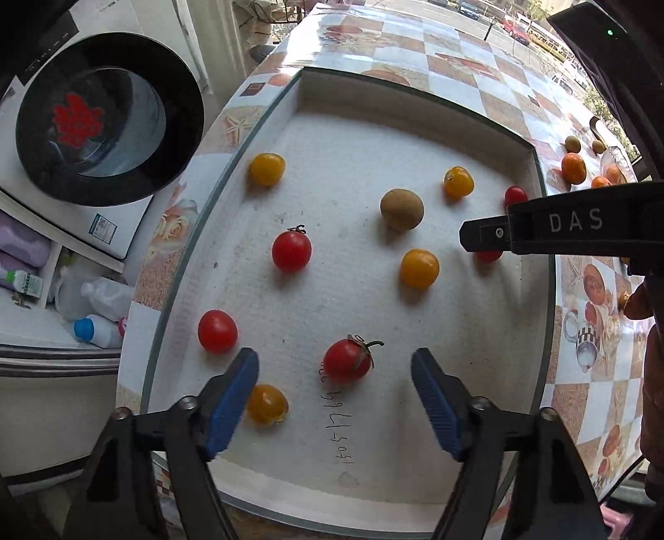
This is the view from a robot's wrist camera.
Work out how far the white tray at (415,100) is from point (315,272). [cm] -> Just about 15.7 cm.
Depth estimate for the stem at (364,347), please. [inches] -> Close to 4.7 in.
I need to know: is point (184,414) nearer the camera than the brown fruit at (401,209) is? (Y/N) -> Y
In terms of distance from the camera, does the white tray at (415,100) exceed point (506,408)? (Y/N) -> Y
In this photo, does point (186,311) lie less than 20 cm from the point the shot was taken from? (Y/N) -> Y
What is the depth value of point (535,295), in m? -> Point (535,295) sits about 0.131 m away.
